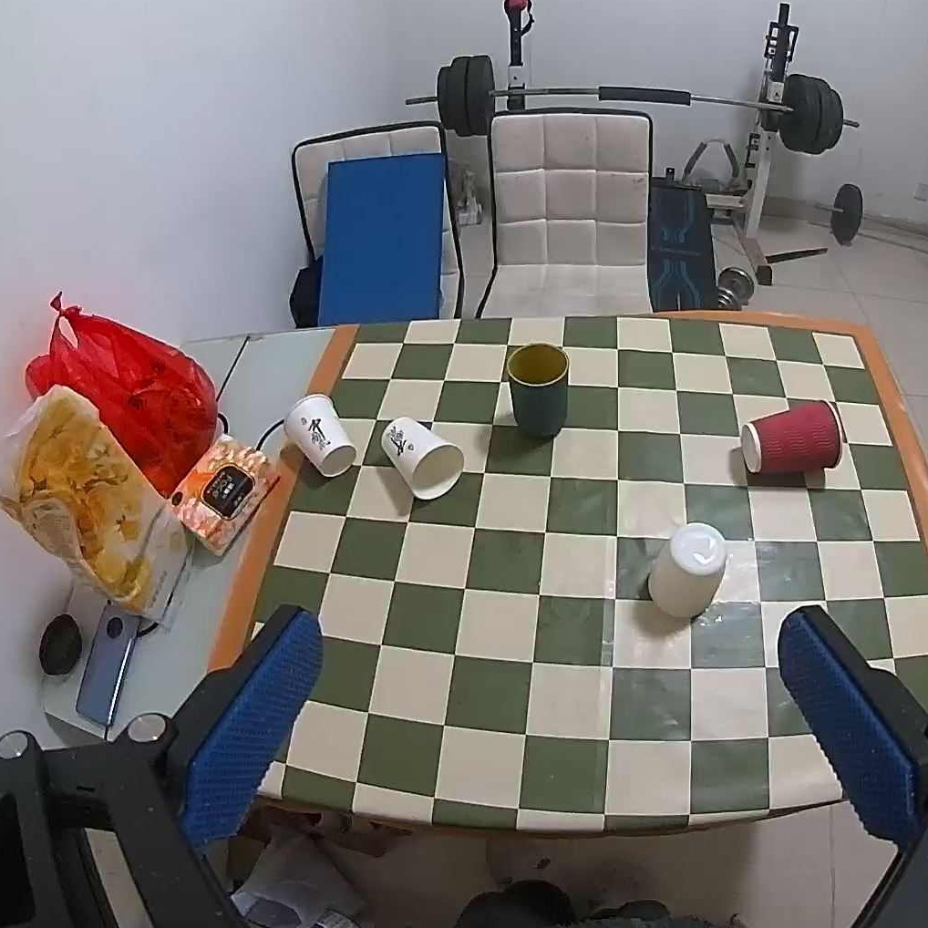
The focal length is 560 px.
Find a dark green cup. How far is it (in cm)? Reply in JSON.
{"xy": [538, 390], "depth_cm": 63.3}
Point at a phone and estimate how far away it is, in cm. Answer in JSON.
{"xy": [106, 671], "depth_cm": 49.7}
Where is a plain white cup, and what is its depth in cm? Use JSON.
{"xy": [688, 571], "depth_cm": 50.0}
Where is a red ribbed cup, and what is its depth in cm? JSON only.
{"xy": [791, 438], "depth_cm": 61.6}
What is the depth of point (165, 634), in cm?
54.2
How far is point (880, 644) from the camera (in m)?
0.518
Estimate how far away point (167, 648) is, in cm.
53.1
